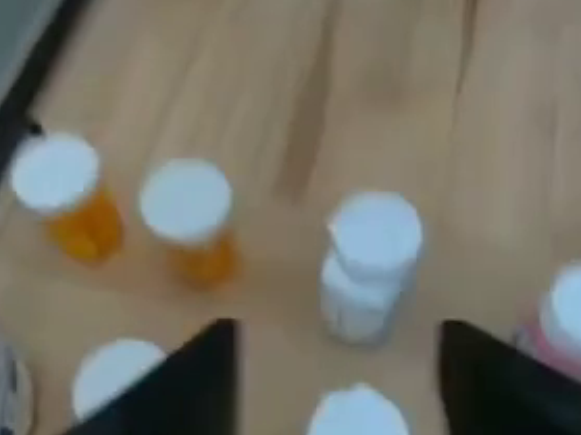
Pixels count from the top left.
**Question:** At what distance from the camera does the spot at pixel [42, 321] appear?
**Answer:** about 37.3 centimetres

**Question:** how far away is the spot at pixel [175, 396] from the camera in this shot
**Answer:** about 7.5 centimetres

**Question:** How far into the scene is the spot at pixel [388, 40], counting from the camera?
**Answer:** about 66.9 centimetres

